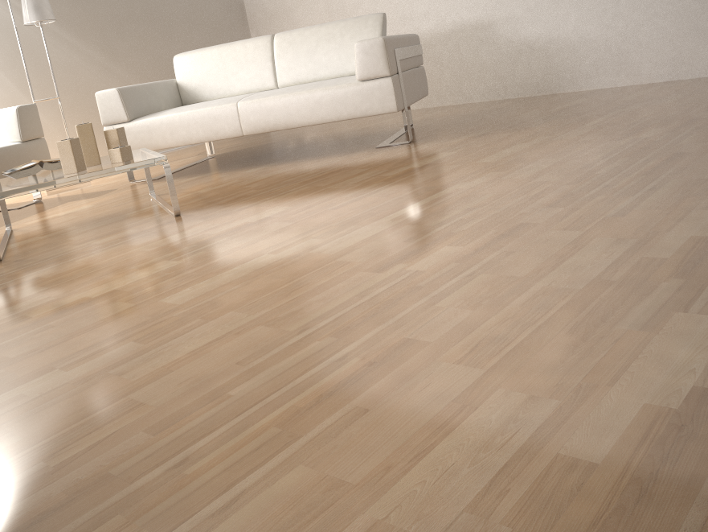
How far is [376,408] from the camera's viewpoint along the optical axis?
3.48 feet

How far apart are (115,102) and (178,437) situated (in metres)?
3.30

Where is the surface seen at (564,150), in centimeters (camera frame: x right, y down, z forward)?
(82, -45, 271)

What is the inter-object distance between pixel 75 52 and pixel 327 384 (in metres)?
5.03

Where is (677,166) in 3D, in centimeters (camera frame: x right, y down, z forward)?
(99, -30, 212)

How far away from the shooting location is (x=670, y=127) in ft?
9.03

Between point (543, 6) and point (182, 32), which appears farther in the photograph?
point (182, 32)

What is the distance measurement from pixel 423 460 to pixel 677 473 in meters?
0.29

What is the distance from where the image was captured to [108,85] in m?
5.56

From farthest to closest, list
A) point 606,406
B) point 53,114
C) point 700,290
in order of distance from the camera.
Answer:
point 53,114 → point 700,290 → point 606,406

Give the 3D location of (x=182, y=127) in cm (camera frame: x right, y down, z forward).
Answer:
(-97, -77, 389)

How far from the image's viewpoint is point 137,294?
6.16 feet

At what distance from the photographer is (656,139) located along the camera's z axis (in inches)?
101

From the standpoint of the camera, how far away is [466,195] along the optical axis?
2274 millimetres

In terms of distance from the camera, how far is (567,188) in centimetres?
210

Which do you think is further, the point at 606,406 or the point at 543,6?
the point at 543,6

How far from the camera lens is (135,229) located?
2.76 metres

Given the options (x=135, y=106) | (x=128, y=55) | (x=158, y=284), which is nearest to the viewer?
(x=158, y=284)

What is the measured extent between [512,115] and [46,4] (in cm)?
313

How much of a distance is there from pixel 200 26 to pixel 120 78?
973mm

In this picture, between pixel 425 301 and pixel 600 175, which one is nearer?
pixel 425 301

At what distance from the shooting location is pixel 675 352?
1.05 m

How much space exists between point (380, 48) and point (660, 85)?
6.07 feet
